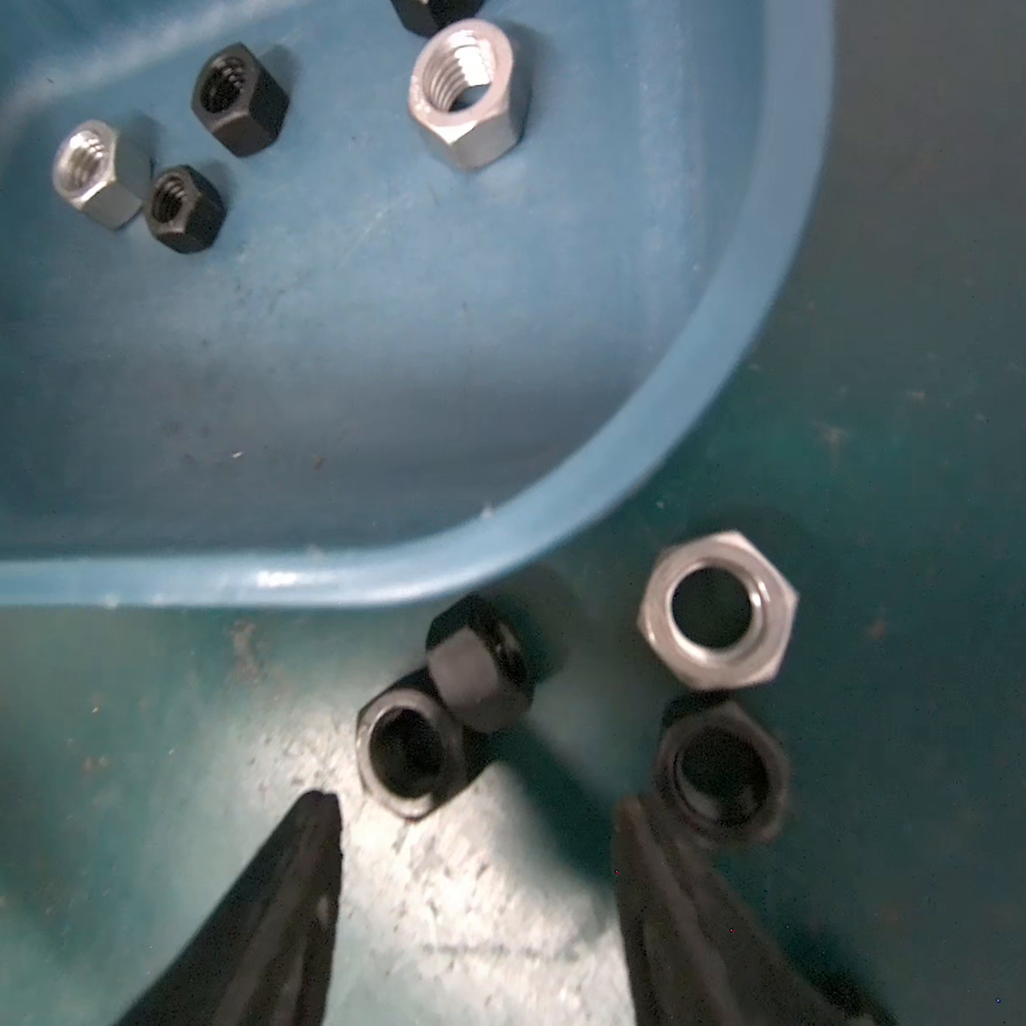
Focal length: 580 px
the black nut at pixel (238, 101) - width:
1.1 inches
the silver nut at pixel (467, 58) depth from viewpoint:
5.3 inches
